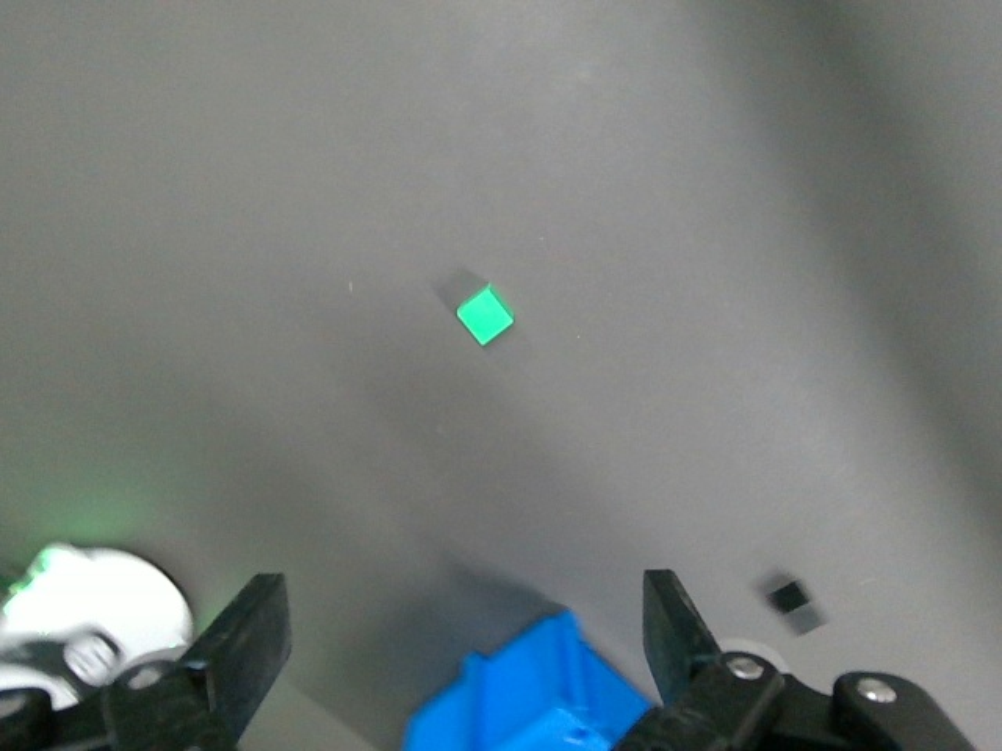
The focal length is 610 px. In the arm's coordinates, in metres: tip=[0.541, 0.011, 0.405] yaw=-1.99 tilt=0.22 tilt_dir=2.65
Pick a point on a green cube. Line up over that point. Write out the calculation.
Green cube: pixel (486, 313)
Where the gripper would land: (500, 322)
Offset right in the image ≈ -0.012 m
Offset up in the image ≈ 0.008 m
Image right, in the arm's axes = (cos(yaw), sin(yaw)) = (cos(-1.99), sin(-1.99)) = (-0.407, -0.913)
Image up, in the arm's axes = (-sin(yaw), cos(yaw)) = (0.913, -0.407)
Move = offset right × image right + offset up × image up = -0.012 × (-0.407, -0.913) + 0.008 × (0.913, -0.407) = (0.012, 0.008) m
New position = tip + move = (0.541, 0.011) + (0.012, 0.008) = (0.553, 0.019) m
Distance to move = √(0.012² + 0.008²) = 0.014 m
Already lined up (within 0.02 m)? 0.014 < 0.02, so yes
